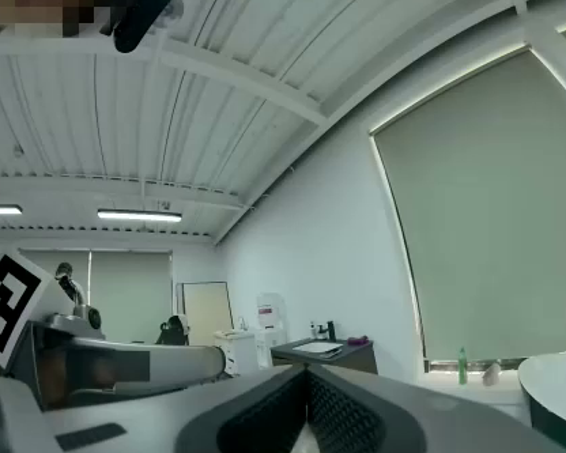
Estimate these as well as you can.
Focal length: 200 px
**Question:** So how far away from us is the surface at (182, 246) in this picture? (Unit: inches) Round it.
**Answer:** 179 in

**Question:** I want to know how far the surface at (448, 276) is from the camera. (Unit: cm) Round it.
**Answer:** 112 cm

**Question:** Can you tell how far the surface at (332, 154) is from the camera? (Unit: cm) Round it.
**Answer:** 203 cm

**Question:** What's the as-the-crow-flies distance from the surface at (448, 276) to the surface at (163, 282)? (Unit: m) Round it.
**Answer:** 5.04 m

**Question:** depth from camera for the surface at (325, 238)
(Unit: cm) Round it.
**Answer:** 196 cm

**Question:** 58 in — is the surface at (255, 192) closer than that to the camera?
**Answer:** no

